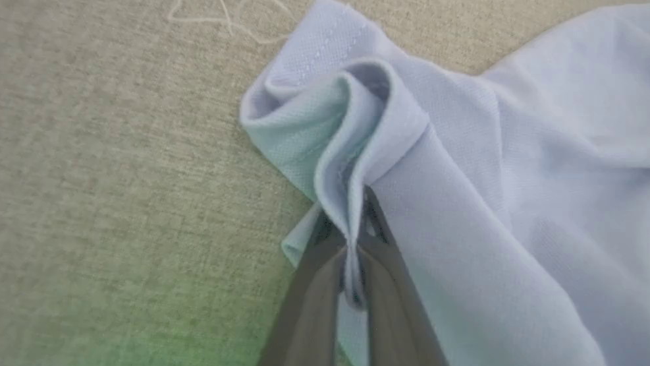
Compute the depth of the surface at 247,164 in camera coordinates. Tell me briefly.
Roughly 99 mm from the viewpoint.

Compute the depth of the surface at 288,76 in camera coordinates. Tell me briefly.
Roughly 103 mm from the viewpoint.

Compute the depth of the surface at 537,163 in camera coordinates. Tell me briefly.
Roughly 118 mm from the viewpoint.

